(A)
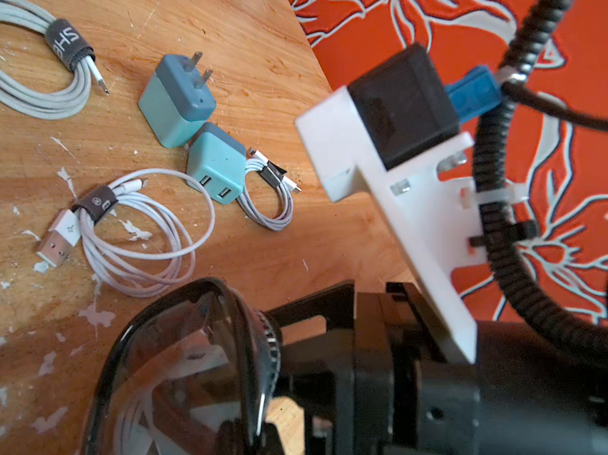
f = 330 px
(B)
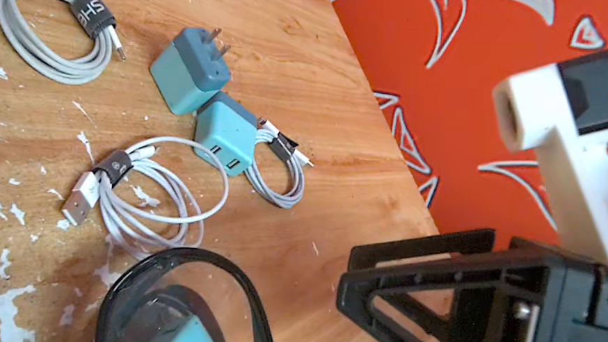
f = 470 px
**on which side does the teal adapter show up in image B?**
left

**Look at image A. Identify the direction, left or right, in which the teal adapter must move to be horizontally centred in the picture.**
right

